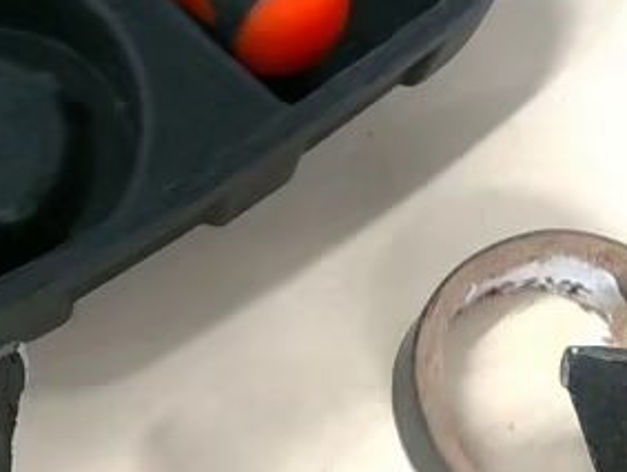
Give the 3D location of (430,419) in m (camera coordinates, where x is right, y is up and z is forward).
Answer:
(0.018, -0.028, 0.131)

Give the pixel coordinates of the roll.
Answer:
(561, 386)

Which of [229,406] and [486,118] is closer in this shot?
[229,406]

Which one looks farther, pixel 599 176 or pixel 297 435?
pixel 599 176

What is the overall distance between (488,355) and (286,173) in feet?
0.144

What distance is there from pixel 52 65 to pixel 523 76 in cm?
8.4

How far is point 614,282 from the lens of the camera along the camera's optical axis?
146 mm

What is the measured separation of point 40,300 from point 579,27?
0.369 ft

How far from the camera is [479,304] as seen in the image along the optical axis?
0.471 ft

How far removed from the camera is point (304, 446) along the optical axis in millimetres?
139

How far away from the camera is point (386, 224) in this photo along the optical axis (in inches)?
6.09

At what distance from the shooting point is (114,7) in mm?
143

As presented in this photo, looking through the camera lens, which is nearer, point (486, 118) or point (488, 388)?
point (488, 388)

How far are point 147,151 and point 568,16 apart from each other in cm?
8.8

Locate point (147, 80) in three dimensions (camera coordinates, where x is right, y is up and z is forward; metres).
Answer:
(-0.026, 0.024, 0.138)

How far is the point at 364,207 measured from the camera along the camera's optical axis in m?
0.156

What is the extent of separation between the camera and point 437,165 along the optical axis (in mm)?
160

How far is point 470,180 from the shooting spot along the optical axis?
0.159 m
